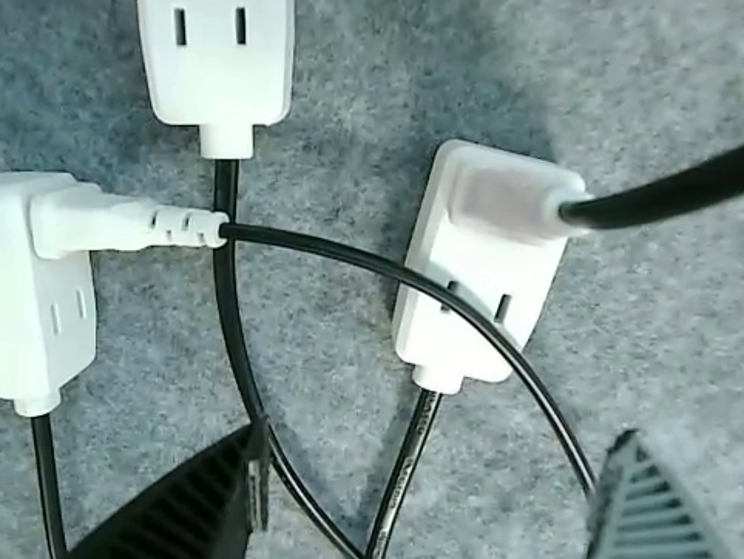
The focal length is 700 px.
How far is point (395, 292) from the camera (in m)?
0.209
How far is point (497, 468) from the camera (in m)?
0.216
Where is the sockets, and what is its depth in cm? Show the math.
Location: (212, 48)
Edges: (145, 67), (292, 67)
Size in the image = 292 - 145 = 147 px
True size ≈ 3.7 cm
Depth = focal length · true size / size in the image = 700 · 3.7 / 147 = 17.6 cm
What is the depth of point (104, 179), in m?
0.210
